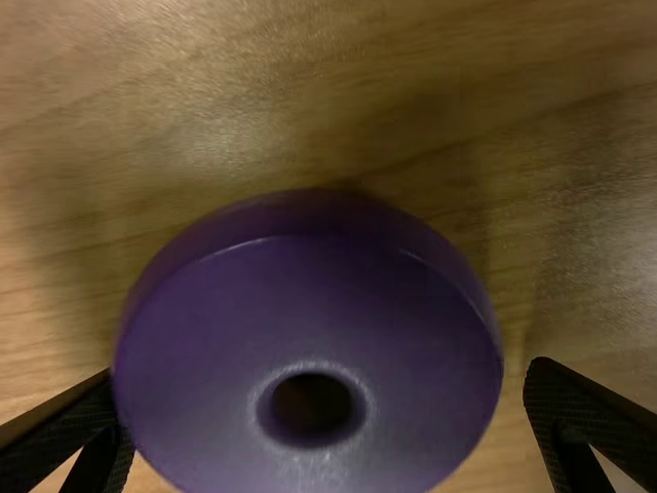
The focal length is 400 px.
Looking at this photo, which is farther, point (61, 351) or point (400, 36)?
point (61, 351)

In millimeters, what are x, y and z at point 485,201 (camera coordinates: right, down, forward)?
(30, -8, 79)

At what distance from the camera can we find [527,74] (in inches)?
2.73

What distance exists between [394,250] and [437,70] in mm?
32

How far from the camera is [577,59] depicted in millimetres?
69

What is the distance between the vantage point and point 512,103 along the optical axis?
71 mm

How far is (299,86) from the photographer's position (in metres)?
0.07

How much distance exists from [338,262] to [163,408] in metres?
0.04

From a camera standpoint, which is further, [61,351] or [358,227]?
[61,351]

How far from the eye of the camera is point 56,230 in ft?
0.25

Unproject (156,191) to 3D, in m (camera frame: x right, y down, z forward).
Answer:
(-0.033, -0.010, 0.075)

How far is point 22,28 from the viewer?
62 millimetres

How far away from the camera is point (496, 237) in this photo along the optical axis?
3.25 inches

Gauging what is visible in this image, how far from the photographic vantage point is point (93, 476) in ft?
0.21

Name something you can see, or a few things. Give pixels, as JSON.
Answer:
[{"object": "purple ring", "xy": [205, 369]}]

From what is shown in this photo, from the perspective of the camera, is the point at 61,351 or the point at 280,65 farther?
the point at 61,351

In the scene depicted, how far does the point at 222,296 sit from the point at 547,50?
0.07m

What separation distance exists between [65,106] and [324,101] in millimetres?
44
